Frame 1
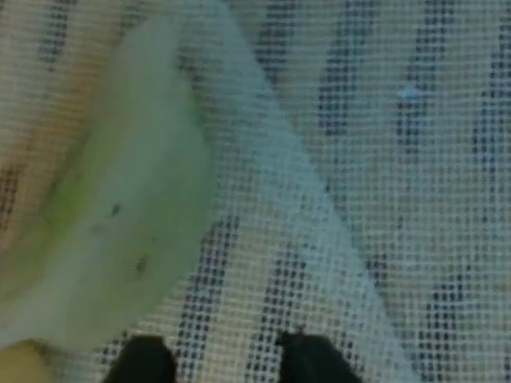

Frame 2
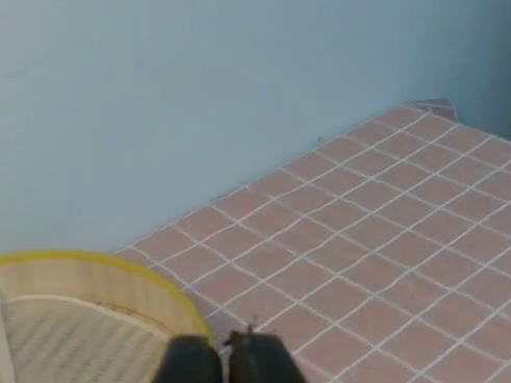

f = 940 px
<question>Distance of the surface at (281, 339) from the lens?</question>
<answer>The surface at (281, 339) sits about 0.726 meters away.</answer>
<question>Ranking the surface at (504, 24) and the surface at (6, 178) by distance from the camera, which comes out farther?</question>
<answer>My answer is the surface at (504, 24).</answer>
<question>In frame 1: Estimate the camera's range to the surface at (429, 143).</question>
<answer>Somewhere near 0.157 meters.</answer>
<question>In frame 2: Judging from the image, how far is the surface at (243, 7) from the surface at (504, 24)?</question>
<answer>Around 0.421 meters.</answer>
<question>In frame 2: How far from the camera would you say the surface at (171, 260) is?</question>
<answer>Depth: 0.820 meters.</answer>
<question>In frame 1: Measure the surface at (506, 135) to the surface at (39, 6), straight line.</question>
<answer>0.081 meters</answer>
